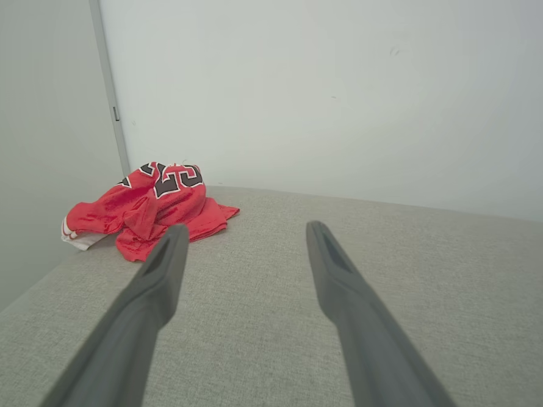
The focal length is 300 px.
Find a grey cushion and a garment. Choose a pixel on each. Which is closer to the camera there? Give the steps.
Grey cushion: at (516, 296), depth ≈ 29.4 cm
Garment: at (158, 199), depth ≈ 40.1 cm
Compare the depths: 29.4 < 40.1
Answer: grey cushion
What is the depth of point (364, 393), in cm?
5.9
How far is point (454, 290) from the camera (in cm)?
30.2
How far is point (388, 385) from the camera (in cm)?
5.4
